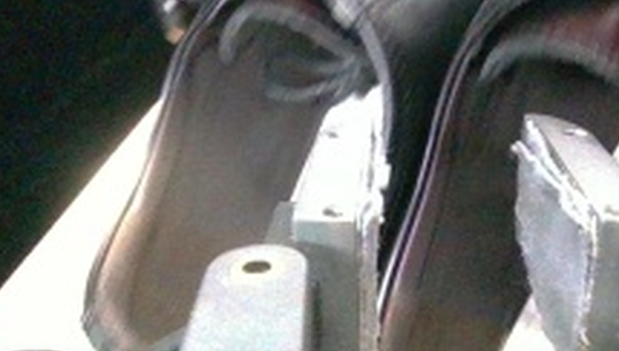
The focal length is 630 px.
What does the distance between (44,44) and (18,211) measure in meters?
0.291

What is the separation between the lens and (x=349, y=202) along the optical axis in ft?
0.266

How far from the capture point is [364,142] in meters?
0.097

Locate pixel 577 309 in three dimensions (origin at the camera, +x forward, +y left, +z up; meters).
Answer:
(0.073, -0.033, -0.016)

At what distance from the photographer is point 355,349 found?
8.2 centimetres

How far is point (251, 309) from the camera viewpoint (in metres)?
0.069

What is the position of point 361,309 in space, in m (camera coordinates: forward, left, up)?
(0.081, -0.007, -0.017)

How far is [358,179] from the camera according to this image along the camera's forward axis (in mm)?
87

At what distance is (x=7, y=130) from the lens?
1107 millimetres

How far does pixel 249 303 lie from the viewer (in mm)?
70

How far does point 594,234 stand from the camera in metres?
0.068

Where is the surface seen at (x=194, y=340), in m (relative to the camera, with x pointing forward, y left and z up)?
(0.066, 0.011, -0.016)

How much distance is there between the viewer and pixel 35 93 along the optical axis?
3.665ft
